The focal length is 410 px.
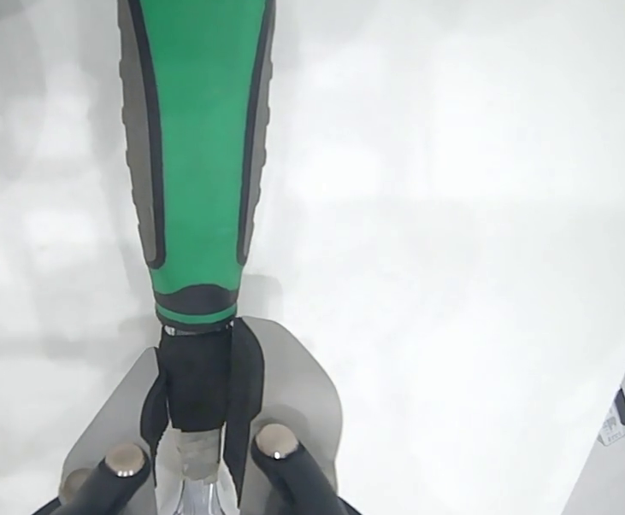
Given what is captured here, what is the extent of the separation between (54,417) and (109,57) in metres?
0.116

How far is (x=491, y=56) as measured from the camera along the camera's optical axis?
113 millimetres

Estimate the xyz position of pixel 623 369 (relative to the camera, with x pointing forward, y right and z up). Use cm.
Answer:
(16.5, 11.3, -4.1)

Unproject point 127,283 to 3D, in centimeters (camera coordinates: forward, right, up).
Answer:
(11.3, -5.3, -0.8)

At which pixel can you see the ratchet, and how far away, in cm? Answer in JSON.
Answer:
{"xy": [197, 136], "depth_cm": 7.7}

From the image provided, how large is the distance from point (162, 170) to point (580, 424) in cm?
18.5

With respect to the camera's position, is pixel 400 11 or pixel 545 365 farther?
pixel 545 365

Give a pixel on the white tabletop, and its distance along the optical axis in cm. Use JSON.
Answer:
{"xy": [450, 221], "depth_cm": 12.8}

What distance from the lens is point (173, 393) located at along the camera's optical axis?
0.348 feet

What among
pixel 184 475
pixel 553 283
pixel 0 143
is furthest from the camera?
pixel 553 283

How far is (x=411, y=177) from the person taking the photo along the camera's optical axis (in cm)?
12.0

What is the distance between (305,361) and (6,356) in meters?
0.096

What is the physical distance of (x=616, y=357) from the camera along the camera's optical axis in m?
0.162

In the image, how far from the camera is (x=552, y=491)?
19.0cm

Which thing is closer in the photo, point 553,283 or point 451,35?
point 451,35

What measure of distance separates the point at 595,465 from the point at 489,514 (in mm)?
1373

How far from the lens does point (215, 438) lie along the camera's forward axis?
0.113m

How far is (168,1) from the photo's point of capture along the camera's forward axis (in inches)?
2.71

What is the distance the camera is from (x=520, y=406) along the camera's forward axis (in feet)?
0.537
